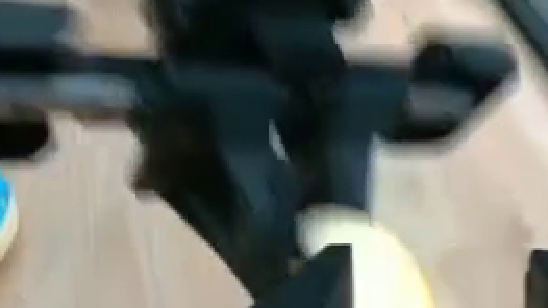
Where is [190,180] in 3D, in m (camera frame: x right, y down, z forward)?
(-0.023, 0.007, 0.200)

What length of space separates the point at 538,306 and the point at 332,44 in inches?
4.76

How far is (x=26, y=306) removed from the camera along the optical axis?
363 mm

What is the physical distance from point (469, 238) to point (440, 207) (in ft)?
0.097

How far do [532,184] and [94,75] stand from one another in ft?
1.244

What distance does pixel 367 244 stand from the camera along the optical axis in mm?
160

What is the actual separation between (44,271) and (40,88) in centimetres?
22.2

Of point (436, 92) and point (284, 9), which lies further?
point (436, 92)

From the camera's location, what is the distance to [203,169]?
196 mm

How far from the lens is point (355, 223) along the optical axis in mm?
173

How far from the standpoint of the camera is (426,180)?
0.468m

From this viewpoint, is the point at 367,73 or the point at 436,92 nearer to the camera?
the point at 367,73

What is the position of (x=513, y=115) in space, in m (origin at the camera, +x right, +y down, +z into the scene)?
(0.197, -0.032, 0.536)

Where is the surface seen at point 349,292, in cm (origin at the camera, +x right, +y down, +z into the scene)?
(1.0, 1.9, 9.1)

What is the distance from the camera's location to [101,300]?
0.369 metres

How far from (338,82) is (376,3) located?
0.463m

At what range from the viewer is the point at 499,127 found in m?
0.522

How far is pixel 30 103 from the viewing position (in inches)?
7.12

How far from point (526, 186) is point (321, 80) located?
0.333m

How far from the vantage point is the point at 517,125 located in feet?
1.732
